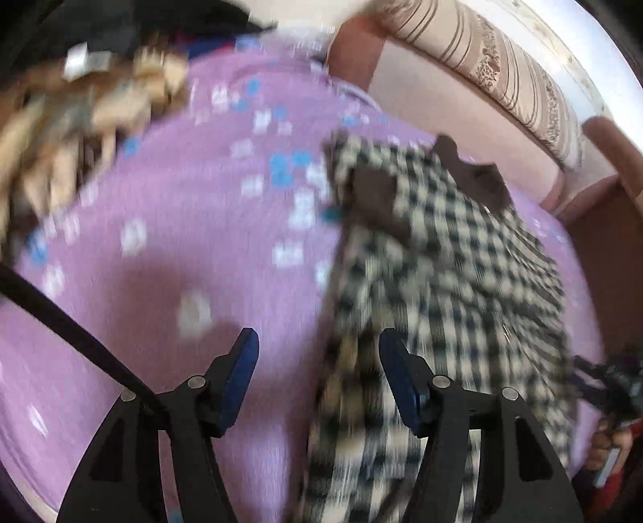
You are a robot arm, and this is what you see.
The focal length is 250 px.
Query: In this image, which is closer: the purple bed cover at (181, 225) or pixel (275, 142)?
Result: the purple bed cover at (181, 225)
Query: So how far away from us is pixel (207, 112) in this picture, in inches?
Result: approx. 9.6 inches
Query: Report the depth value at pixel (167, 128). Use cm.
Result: approx. 21.0 centimetres
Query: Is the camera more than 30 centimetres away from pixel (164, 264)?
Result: no
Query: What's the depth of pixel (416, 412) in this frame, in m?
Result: approx. 0.066 metres
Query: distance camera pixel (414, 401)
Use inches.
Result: approx. 2.7 inches
